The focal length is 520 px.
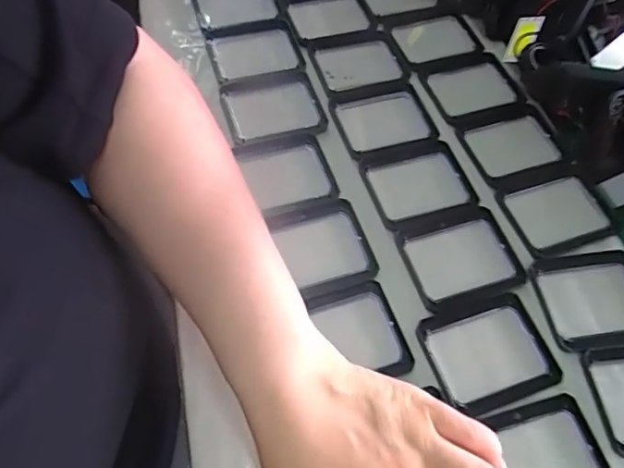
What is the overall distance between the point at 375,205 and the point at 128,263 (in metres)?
0.186

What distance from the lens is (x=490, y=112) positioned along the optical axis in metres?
0.451

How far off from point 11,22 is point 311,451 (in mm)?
228

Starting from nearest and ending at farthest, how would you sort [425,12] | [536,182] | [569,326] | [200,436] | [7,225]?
[7,225]
[200,436]
[569,326]
[536,182]
[425,12]

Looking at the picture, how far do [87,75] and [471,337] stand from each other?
27.5 cm

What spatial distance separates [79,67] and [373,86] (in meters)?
0.269

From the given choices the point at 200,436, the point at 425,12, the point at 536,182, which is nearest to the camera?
the point at 200,436

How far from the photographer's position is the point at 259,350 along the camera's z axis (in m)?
0.252

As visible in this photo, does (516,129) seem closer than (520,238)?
No

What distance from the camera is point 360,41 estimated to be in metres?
0.483

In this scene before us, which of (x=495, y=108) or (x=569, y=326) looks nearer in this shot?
(x=569, y=326)

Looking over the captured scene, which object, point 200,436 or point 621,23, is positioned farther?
point 621,23

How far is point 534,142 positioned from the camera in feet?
1.426

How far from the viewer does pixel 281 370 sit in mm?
248

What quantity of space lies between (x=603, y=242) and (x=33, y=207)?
1.238ft

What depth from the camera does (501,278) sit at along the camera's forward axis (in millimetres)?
370

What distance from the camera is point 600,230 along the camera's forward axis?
398mm

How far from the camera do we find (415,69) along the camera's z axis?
476 mm

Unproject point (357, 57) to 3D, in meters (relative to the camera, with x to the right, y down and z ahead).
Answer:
(0.041, -0.158, 0.466)

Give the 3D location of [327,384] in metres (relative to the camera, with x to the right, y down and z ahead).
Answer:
(0.008, 0.073, 0.253)

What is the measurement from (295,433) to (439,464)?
0.071 m

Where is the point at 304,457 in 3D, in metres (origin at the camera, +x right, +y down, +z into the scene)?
(-0.003, 0.106, 0.248)

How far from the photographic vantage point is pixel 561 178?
419 mm
